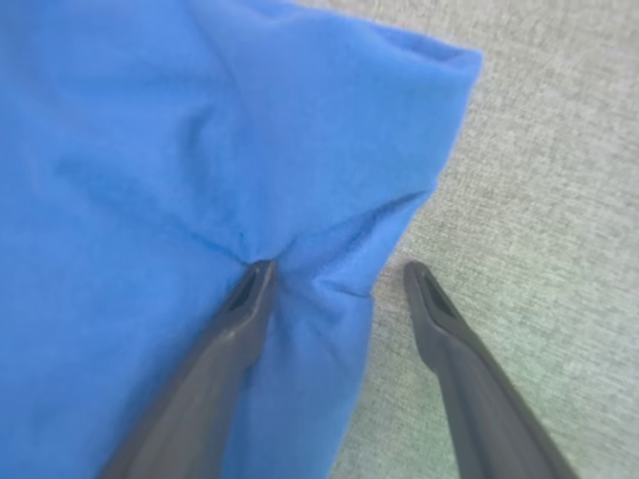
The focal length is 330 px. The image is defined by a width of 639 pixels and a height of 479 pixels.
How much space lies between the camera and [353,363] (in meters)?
0.10

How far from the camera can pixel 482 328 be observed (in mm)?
92

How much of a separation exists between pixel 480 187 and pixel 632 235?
0.136ft

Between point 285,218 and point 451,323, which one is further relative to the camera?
point 285,218

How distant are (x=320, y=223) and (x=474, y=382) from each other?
0.189ft

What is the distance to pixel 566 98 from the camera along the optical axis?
0.09m

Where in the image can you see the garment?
[101, 200]

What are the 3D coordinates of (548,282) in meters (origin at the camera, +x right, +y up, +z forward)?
(0.064, -0.012, 0.089)

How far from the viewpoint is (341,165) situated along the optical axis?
3.81 inches

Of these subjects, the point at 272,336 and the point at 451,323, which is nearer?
the point at 451,323

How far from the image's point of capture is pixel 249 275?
9.8cm

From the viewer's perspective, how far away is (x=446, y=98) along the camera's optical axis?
0.09 meters

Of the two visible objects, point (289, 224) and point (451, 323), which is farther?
point (289, 224)

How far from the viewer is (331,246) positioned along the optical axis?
101 millimetres

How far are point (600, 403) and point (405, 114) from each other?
9.5 centimetres

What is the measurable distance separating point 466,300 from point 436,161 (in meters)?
0.04

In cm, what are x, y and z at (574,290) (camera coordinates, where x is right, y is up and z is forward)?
(7.0, -1.4, 8.7)

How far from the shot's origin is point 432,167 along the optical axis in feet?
0.32
